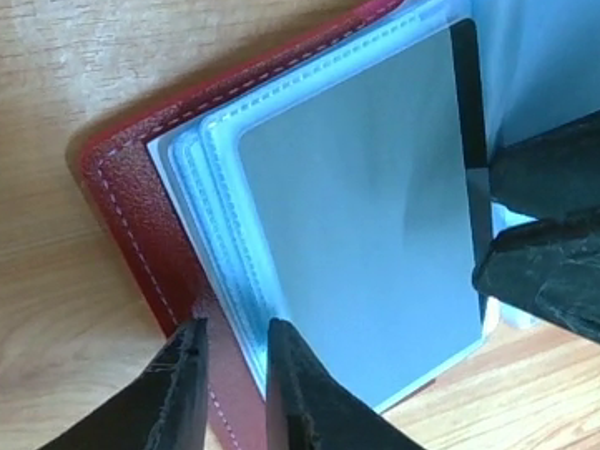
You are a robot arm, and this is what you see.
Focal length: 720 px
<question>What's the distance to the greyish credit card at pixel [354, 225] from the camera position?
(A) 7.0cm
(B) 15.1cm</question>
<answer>(B)</answer>
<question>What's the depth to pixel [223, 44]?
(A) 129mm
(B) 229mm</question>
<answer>(A)</answer>
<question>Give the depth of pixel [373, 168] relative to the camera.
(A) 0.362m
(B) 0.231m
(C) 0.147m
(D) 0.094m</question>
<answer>(C)</answer>
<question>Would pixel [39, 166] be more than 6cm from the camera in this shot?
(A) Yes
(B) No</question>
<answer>(A)</answer>
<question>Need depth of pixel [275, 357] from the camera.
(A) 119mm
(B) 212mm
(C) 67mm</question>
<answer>(A)</answer>
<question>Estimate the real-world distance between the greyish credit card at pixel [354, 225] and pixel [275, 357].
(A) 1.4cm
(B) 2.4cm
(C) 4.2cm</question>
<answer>(C)</answer>
